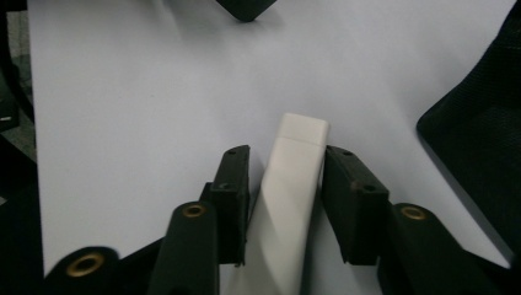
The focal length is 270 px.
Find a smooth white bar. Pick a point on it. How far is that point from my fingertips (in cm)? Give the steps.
Where the fingertips would meet: pixel (281, 162), depth ≈ 11.2 cm
Smooth white bar: pixel (270, 274), depth ≈ 7.0 cm
Ahead = object depth - fingertip depth = 7.0 - 11.2 = -4.2 cm
Right of the fingertips ≈ -0.6 cm
Down from the fingertips ≈ 2.7 cm
Distance = √(ahead² + right² + down²) = √((-4.2)² + (-0.6)² + 2.7²) = 5.0 cm
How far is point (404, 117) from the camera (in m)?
0.125
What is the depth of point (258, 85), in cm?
13.7
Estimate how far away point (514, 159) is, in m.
0.111
